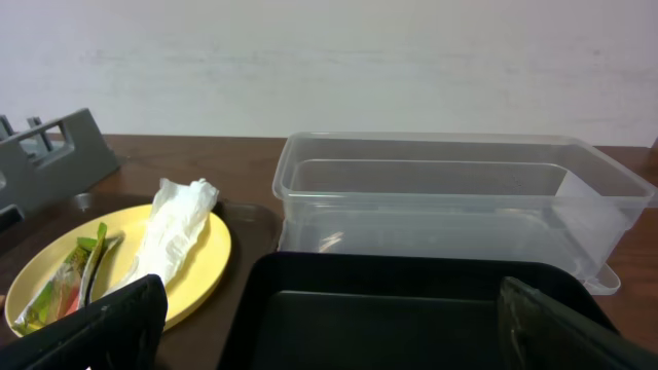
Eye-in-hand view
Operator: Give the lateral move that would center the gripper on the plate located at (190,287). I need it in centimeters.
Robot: Left by 12.5 cm.
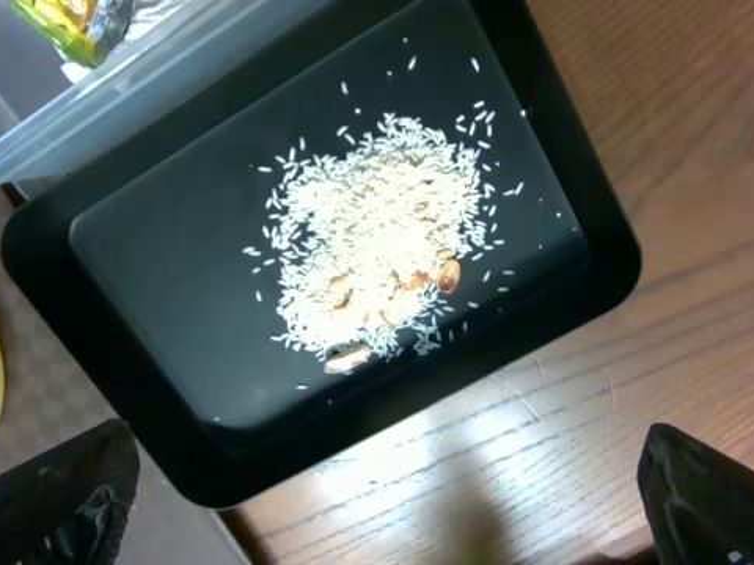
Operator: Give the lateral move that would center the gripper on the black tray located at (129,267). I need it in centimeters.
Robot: Left by 14.2 cm.
